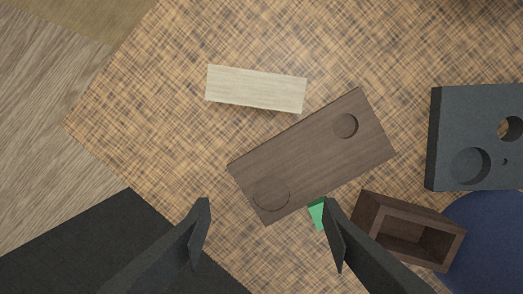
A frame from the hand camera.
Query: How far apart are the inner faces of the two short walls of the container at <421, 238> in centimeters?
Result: 6.8 centimeters.
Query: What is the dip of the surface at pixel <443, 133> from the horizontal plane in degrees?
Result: 1°.
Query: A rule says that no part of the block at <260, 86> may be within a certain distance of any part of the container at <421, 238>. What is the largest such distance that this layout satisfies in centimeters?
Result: 10.9 centimeters.
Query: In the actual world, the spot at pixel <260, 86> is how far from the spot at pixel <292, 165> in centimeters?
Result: 8.8 centimeters.
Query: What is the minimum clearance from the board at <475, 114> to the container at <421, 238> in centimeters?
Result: 2.0 centimeters.
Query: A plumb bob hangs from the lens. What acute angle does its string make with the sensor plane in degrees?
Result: 81°.
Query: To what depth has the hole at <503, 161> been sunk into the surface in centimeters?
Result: 0.3 centimeters.
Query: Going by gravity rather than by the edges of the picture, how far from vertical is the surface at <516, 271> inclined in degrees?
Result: 1°.
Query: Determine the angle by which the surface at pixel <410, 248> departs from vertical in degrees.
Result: 0°.
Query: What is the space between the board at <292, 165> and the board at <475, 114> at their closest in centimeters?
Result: 3.5 centimeters.
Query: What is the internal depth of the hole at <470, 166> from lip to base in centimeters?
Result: 0.9 centimeters.
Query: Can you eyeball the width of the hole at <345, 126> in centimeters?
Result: 2.6 centimeters.
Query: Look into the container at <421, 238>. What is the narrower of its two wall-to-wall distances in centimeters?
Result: 3.2 centimeters.
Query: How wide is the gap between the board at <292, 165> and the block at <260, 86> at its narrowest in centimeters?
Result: 0.9 centimeters.
